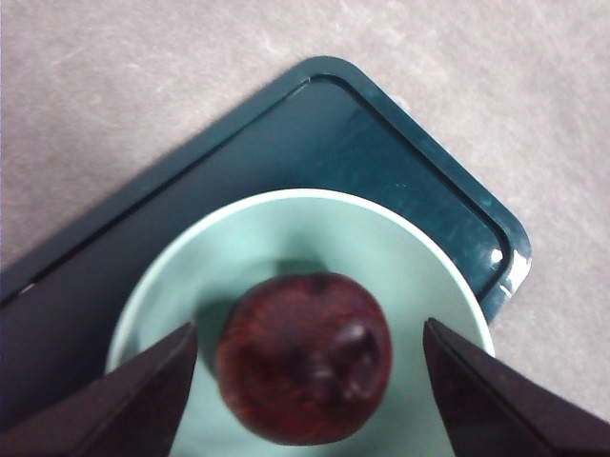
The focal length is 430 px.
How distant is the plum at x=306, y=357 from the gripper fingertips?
Around 13mm, I'd say.

